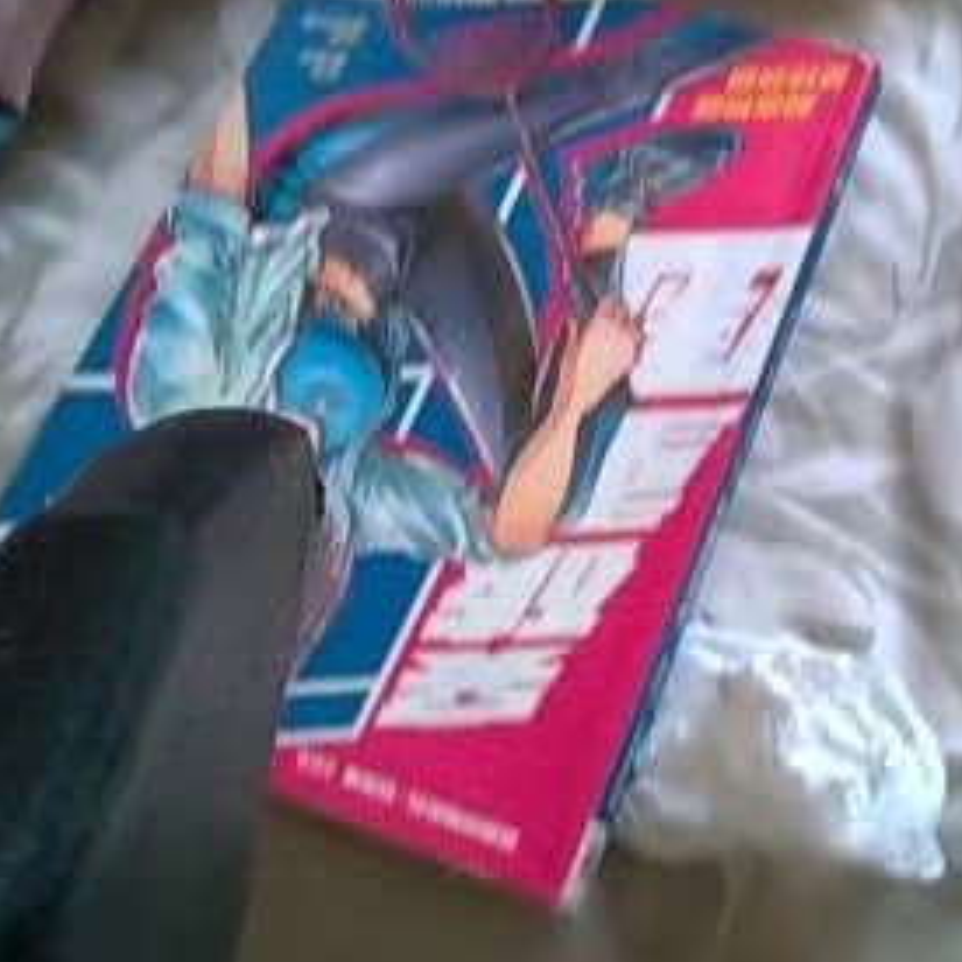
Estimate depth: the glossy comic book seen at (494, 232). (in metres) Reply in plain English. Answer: The picture puts the glossy comic book seen at (494, 232) at a depth of 0.339 m.
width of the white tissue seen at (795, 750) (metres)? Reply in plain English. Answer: In reality, the white tissue seen at (795, 750) is 0.043 m wide.
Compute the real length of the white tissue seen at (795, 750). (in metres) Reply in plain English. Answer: In real life, the white tissue seen at (795, 750) is about 0.061 m long.
